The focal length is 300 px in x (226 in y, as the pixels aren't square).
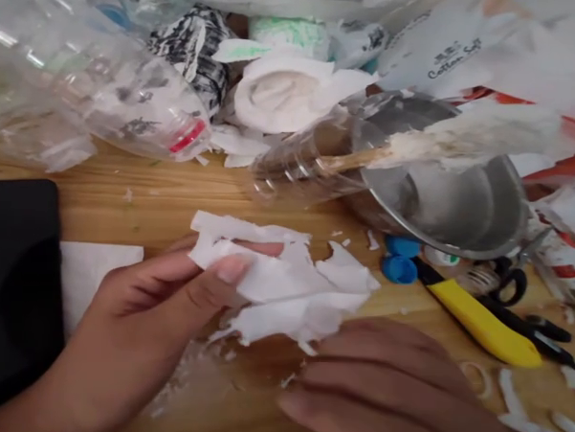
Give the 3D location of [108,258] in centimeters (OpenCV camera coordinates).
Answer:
(-11.7, 3.9, 18.3)

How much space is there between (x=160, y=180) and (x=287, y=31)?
170mm

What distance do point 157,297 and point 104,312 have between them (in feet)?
0.084

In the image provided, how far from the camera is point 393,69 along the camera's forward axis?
33.5 centimetres

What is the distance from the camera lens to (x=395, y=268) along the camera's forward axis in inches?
12.63

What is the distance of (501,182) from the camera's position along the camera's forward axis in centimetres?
35.3

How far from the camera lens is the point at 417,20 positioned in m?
0.314

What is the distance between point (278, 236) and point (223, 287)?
0.064m

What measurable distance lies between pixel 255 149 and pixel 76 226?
0.157 metres

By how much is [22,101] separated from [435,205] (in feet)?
1.246

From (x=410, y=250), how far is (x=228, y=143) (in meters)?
0.218

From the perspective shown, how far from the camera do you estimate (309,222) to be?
0.937ft

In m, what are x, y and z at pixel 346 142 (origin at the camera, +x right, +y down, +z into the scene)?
(0.041, -0.073, 0.237)

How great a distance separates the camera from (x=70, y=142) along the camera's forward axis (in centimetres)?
15.0

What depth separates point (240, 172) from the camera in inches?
10.02

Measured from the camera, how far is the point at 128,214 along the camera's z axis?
19.9 cm

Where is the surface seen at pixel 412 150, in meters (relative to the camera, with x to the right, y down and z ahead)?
(0.066, -0.049, 0.187)

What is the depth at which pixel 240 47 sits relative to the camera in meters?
0.191
